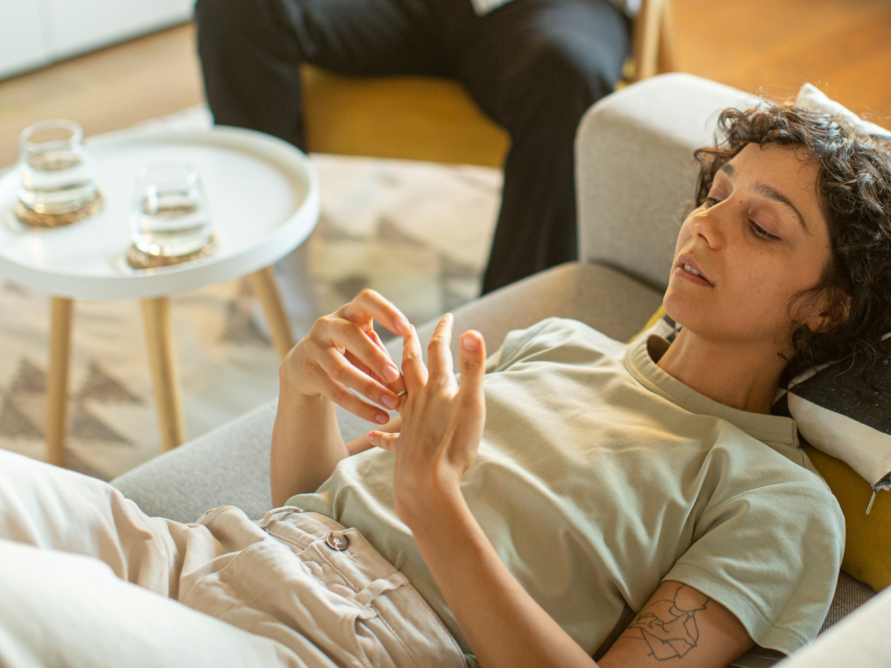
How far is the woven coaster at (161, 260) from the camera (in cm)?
158.2
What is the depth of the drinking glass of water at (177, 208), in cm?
158.3
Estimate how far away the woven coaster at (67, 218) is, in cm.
167.6
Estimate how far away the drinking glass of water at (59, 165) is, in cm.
167.2
